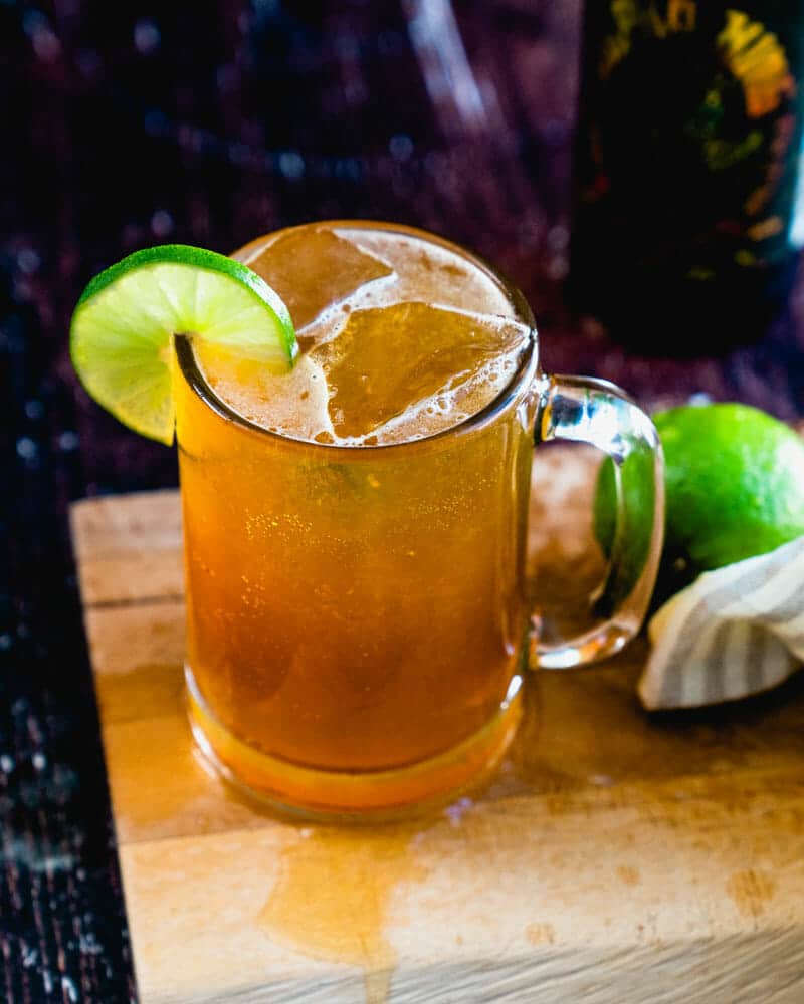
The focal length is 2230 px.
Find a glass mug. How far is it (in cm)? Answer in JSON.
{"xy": [388, 583], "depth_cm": 52.6}
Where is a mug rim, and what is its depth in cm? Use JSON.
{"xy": [369, 448], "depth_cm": 50.4}
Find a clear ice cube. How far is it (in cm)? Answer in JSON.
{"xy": [315, 270], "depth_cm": 55.6}
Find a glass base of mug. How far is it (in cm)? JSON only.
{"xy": [345, 784], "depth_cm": 56.8}
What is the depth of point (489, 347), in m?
0.535
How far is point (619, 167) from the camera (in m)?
0.712
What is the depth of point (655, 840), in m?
0.569
